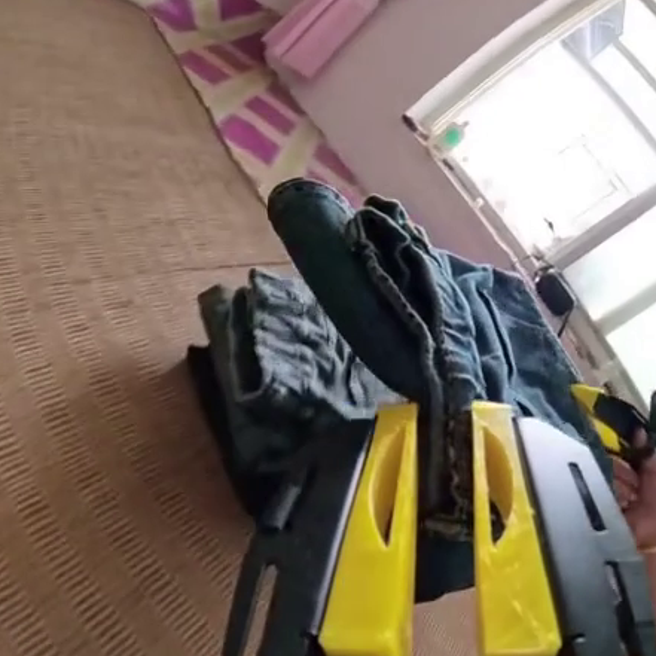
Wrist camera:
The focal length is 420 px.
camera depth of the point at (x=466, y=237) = 5.5 feet
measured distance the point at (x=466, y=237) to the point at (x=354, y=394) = 4.2 feet
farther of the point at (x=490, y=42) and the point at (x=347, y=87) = the point at (x=347, y=87)
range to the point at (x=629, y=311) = 5.0 feet
